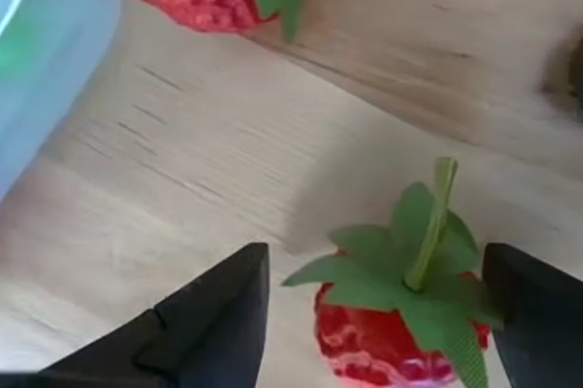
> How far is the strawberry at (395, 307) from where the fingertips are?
18 mm
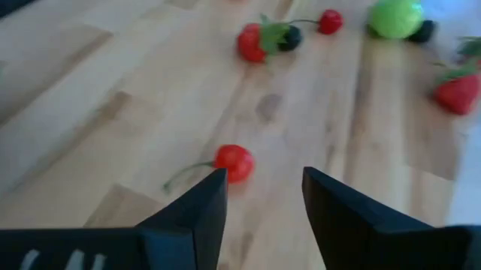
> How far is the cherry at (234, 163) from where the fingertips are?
36 mm
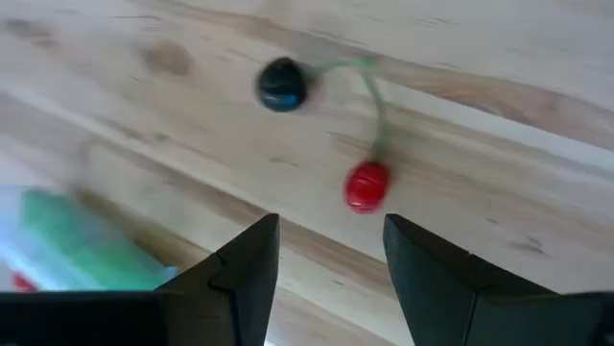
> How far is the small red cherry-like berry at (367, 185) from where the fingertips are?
39 mm
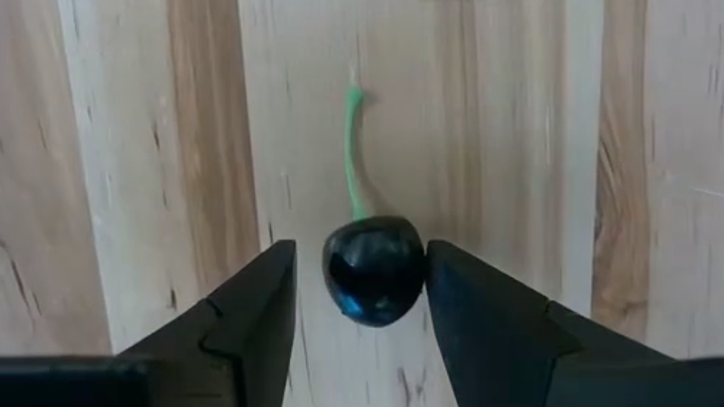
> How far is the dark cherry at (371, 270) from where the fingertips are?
6 mm
